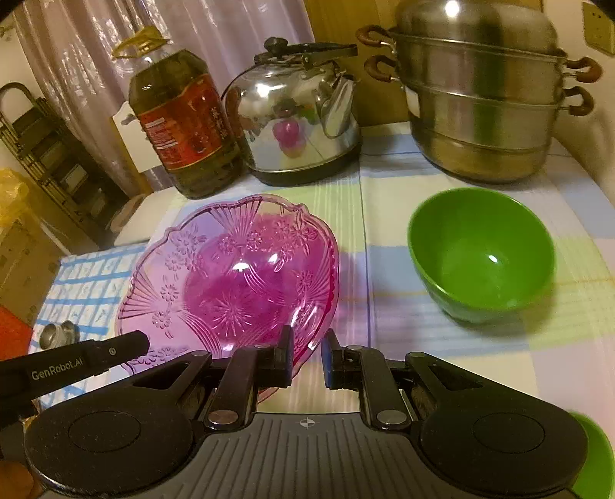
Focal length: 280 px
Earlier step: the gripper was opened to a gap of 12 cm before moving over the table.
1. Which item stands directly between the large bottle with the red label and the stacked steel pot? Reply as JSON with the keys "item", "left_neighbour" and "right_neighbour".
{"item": "kettle", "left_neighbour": "large bottle with red label", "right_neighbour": "stacked steel pot"}
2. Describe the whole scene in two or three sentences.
A black gripper reaches over a surface covered with a pale checked cloth. A clear pink bowl with a scalloped rim and a green bowl sit in front of a large bottle, a shiny kettle and a stacked steel pot. A shiny, pale curtain hangs behind them.
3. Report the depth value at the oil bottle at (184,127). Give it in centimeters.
approximately 41.5 cm
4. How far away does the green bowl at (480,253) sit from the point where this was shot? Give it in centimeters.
approximately 27.7 cm
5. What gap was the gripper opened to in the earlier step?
The gripper was opened to a gap of 12 cm.
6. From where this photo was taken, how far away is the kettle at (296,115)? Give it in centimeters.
approximately 39.3 cm
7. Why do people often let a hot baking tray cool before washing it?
They let it cool so they don't burn themselves and so sudden cold water doesn't warp the metal.
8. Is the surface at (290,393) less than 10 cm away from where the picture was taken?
nope
